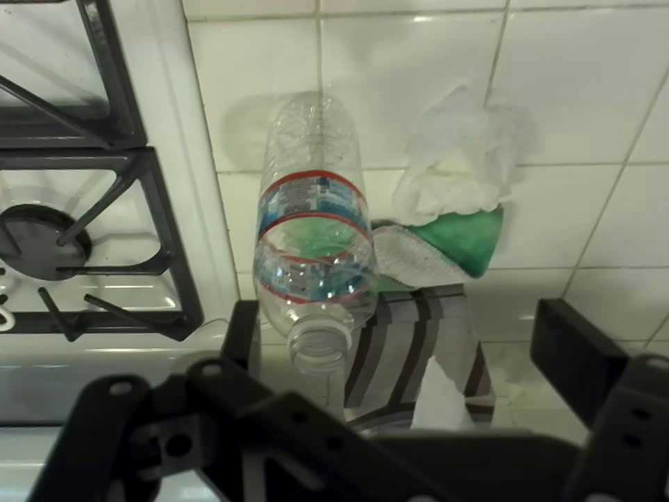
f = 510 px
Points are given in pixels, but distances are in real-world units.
What is the direct line distance between the point at column 396, row 123 and the point at column 24, row 406? -> 0.58 metres
What is the direct line distance between the point at column 447, row 385 and the point at column 127, row 34? -> 0.31 metres
What is the direct line distance between the point at column 185, row 181 and the point at column 187, row 351? -> 0.24 metres
Does the camera see the point at column 396, row 123 from a shorter distance than the point at column 187, row 351? Write 1 for yes and 0 for no. -> 1
What distance separates the point at column 127, row 34 from the camera? -> 0.32 metres
Need depth of the point at column 185, row 181 from the camera. -> 0.40 metres
Which one is less deep in the scene, the point at column 258, row 420 or the point at column 24, row 406? -> The point at column 258, row 420
Guess how far the point at column 447, row 385 is from the lens. -> 0.36 metres
